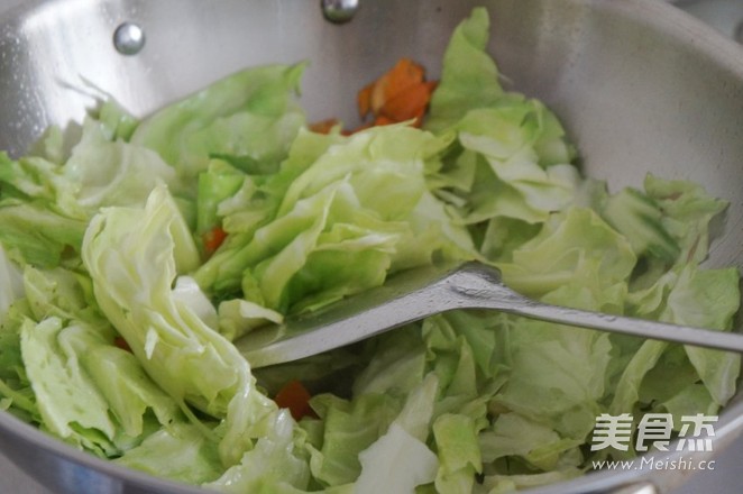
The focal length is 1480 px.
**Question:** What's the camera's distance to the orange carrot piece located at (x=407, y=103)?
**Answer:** ~80.1 cm.

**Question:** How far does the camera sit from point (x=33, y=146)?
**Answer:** ~75.4 cm.

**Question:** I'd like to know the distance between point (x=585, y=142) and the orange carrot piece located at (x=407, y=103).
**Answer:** ~9.8 cm.

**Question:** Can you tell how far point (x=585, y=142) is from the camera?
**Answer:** ~78.0 cm.

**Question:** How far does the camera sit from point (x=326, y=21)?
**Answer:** ~80.3 cm.

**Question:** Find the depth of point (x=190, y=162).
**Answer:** ~77.6 cm.

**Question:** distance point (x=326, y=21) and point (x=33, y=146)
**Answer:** ~17.1 cm.

